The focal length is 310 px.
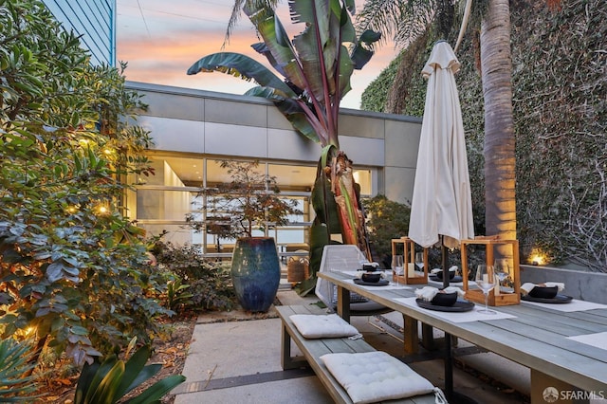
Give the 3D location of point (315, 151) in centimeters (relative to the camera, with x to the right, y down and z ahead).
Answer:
(28, -120, 737)

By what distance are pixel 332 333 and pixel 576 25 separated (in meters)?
6.13

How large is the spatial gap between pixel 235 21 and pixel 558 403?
6.46 meters

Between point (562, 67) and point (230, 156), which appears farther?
point (230, 156)

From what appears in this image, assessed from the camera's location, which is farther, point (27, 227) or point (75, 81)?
point (75, 81)

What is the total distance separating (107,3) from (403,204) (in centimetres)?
793

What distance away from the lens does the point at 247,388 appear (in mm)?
2559

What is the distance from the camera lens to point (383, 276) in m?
3.10

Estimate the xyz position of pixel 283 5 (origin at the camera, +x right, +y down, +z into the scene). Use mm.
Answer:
(-391, -3774, 6000)

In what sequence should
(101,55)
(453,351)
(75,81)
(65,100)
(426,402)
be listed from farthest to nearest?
(101,55) > (453,351) > (75,81) > (65,100) > (426,402)

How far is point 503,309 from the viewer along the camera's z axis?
1.91m

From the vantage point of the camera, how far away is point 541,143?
18.1 feet

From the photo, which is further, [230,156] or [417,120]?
[417,120]

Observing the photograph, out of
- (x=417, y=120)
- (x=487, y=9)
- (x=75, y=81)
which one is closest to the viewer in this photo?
(x=75, y=81)

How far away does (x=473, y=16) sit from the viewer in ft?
15.3

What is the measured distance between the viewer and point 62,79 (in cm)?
221

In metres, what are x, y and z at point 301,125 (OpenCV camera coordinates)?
(-0.05, -1.71, 7.01)

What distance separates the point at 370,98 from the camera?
34.8ft

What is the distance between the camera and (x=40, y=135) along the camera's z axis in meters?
1.82

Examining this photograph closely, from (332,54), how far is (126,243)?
16.8 feet

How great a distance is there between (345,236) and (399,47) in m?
3.95

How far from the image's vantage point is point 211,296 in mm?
4750

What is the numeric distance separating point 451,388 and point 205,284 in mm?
3736
